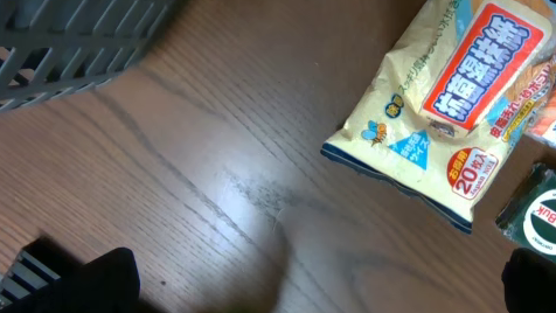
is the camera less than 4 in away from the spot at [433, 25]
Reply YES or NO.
NO

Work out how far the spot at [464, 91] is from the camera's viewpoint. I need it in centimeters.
25.6

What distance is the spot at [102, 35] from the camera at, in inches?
9.0

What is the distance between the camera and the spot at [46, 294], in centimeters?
7.8

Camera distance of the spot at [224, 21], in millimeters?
311

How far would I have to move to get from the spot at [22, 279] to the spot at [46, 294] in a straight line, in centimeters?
37.4

